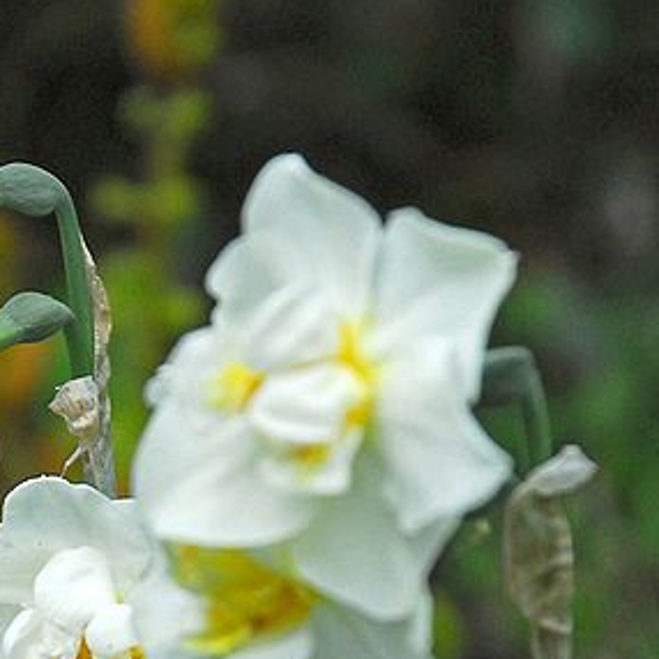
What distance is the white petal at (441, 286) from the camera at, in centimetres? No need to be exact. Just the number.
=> 43
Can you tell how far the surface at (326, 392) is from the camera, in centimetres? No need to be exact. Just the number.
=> 42
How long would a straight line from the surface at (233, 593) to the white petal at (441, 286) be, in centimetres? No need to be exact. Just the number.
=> 5
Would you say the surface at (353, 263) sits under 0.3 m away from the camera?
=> no
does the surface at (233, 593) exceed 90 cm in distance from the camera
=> no
